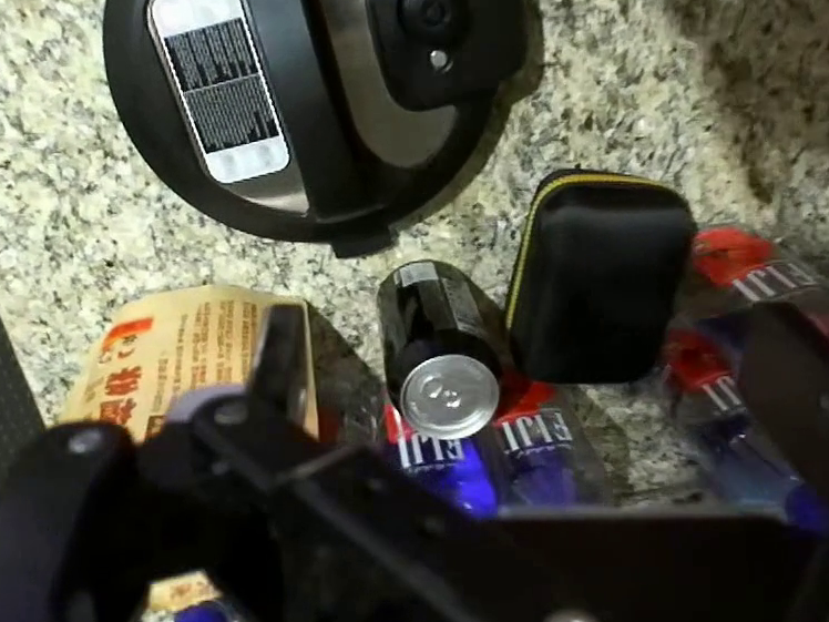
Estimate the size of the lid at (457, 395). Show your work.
True size ≈ 5.5 cm
Endpoints: (399, 395), (499, 395)
Apparent size = 499 - 399 = 100 px
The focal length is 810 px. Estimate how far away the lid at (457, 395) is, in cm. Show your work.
Distance from the camera = focal length * true size / apparent size = 810 * 5.5 / 100 = 44.5 cm
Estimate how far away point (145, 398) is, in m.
0.458
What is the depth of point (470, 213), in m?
0.532
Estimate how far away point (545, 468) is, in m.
0.468
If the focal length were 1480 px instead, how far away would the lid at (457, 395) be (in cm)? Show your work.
Distance from the camera = focal length * true size / apparent size = 1480 * 5.5 / 100 = 81.4 cm
